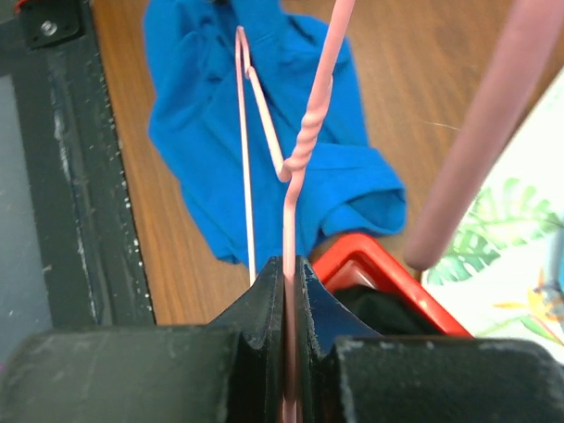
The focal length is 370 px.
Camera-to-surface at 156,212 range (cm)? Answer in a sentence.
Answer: I'd say 39.3 centimeters.
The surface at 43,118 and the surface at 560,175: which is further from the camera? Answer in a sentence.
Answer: The surface at 43,118 is farther.
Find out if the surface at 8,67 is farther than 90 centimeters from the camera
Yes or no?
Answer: no
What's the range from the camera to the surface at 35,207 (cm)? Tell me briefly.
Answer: Close to 40.9 centimeters.
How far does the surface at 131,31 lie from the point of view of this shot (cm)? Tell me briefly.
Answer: Somewhere near 42.4 centimeters.
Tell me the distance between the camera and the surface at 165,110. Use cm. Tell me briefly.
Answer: Somewhere near 36.9 centimeters.
